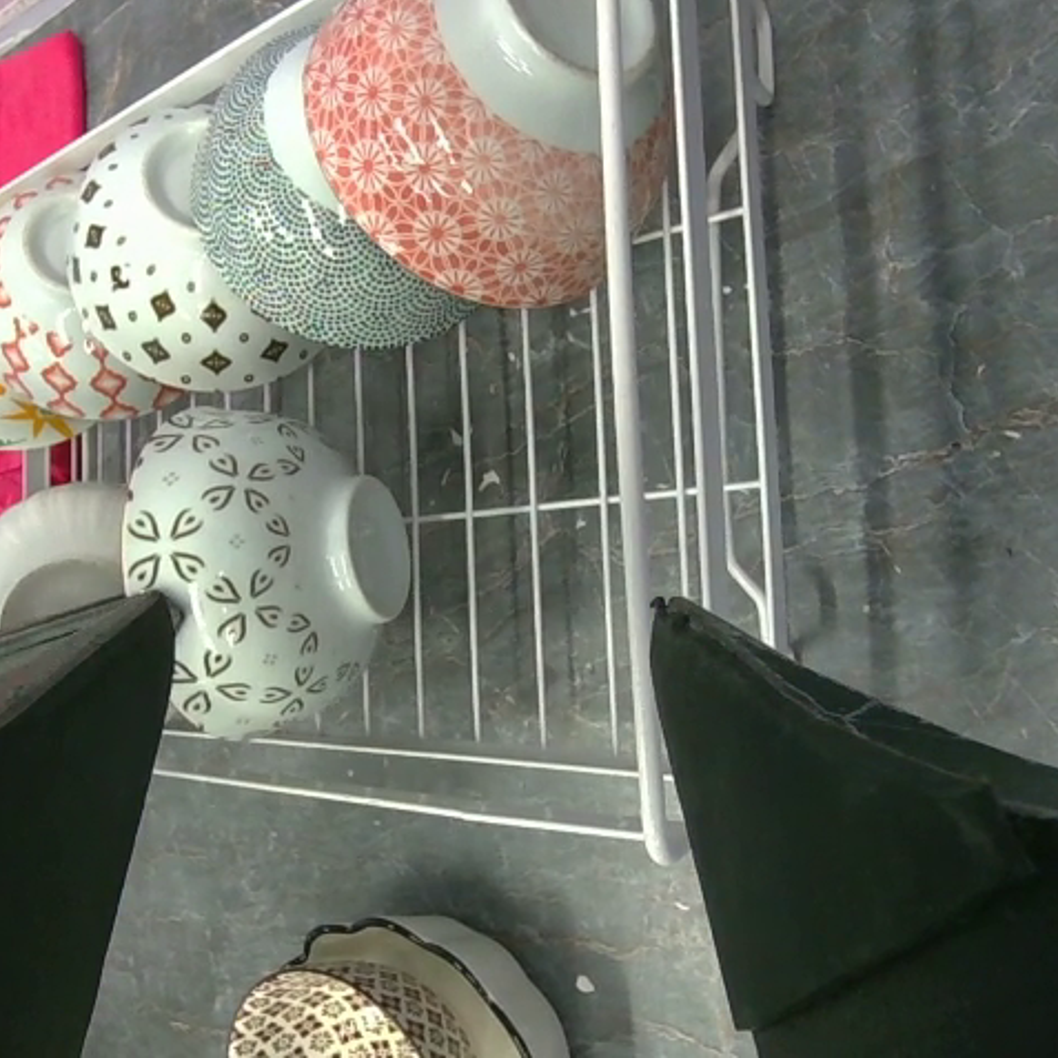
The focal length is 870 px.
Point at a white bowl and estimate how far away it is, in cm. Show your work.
Location: (253, 526)
Edges: (205, 409), (325, 703)
Span in the image = √((325 - 205)² + (703 - 409)²) = 318 px
True span ≈ 10.2 cm
Depth = focal length × true span / span in the image = 870 × 10.2 / 318 = 27.9 cm
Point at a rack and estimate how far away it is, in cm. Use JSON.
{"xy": [524, 746], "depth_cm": 35.3}
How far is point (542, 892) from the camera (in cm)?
34.6
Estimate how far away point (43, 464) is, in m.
0.491
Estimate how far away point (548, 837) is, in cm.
34.5
